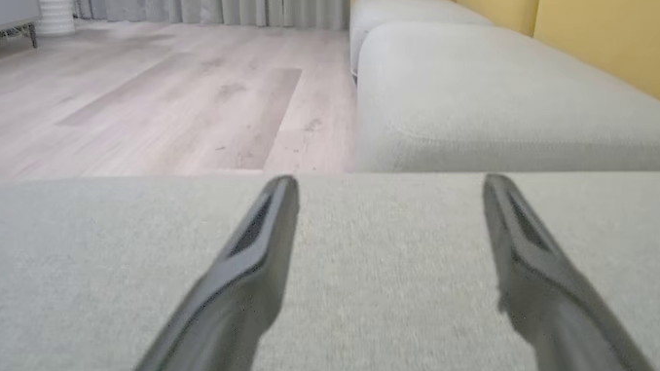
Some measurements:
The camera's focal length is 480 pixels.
Please give distance of the surface at column 315, row 119 from the surface at column 19, row 50. -> About 182.3 cm.
Please give distance of the surface at column 422, row 155 from the surface at column 108, row 313. -> About 46.0 cm.
Please give distance of the surface at column 202, row 231 from the surface at column 70, row 43. -> About 285.8 cm.
